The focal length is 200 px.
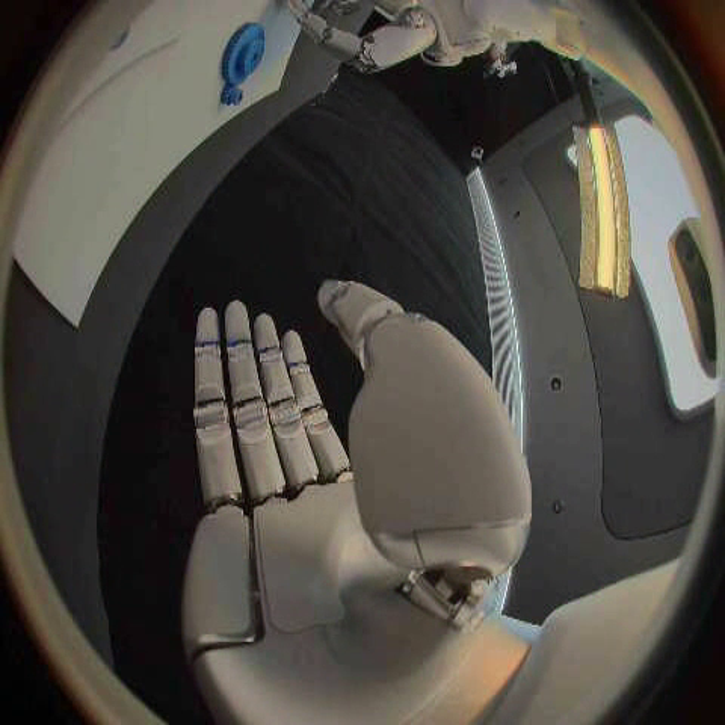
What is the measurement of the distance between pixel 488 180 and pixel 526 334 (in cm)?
162.9

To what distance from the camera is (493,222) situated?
5.470 feet

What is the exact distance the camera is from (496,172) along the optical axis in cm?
163.7

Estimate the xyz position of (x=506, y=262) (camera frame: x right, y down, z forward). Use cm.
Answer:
(141.7, -75.8, 151.9)

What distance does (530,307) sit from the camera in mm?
1277

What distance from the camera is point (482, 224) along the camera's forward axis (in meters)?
1.752

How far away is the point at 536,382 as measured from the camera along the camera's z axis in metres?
1.169

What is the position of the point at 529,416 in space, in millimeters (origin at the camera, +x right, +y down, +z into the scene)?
(1300, 329, 1180)

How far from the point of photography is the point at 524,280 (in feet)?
4.394

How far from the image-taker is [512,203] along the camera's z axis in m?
1.451

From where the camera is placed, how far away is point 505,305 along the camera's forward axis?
4.835ft

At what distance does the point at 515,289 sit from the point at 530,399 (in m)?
0.784

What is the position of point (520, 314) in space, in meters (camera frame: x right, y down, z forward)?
(1.376, -0.317, 1.362)

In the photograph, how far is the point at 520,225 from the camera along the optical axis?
1.382 meters
